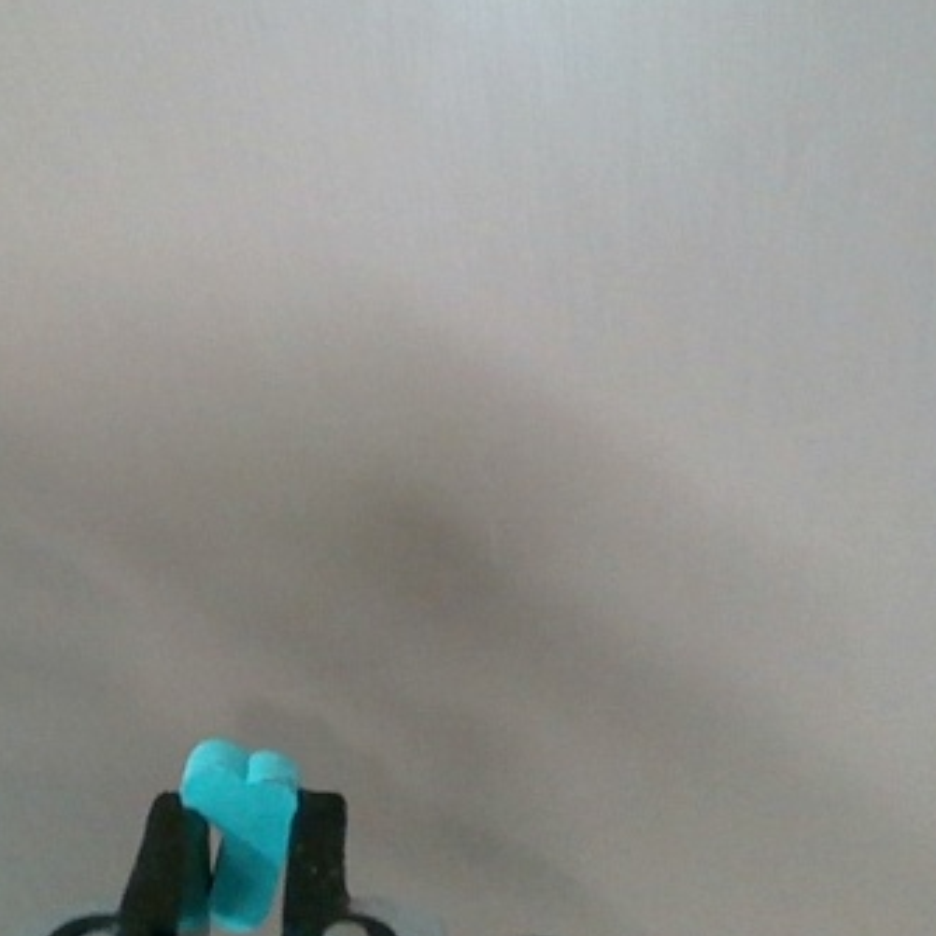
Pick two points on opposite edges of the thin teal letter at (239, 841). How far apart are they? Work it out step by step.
Actual size ≈ 2.7 cm
Opposite edges: (239, 746), (239, 931)
Size in pixels = 931 - 746 = 185 px
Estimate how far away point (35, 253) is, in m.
0.183
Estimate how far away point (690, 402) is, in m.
0.182
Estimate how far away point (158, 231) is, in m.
0.181
